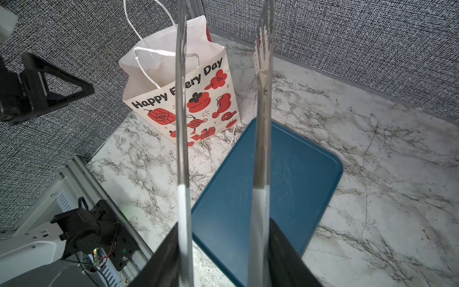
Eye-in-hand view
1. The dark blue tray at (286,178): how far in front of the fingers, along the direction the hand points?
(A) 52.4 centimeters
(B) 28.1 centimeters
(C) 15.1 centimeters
(B)
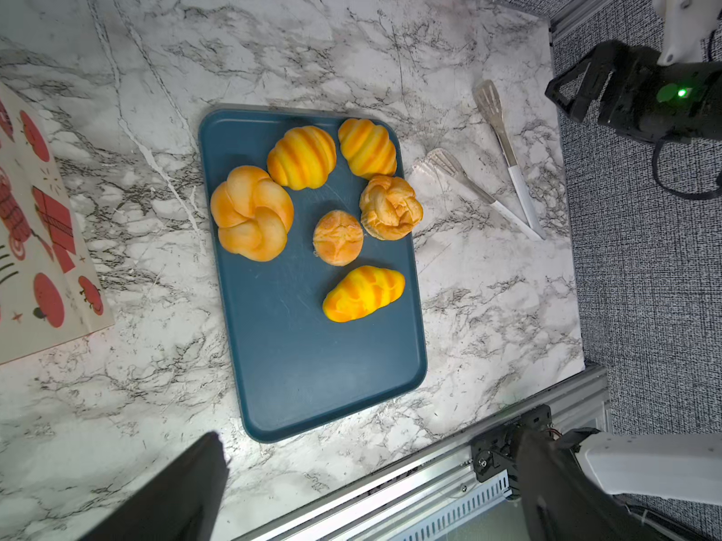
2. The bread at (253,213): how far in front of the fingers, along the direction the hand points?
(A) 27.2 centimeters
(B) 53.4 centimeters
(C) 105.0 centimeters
(A)
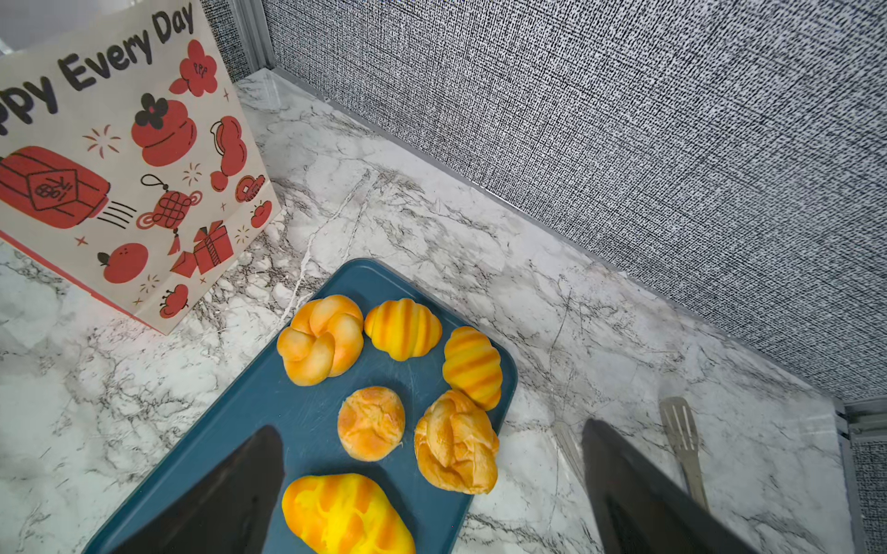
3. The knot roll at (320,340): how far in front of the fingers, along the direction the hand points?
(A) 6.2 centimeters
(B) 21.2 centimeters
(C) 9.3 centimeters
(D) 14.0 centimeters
(B)
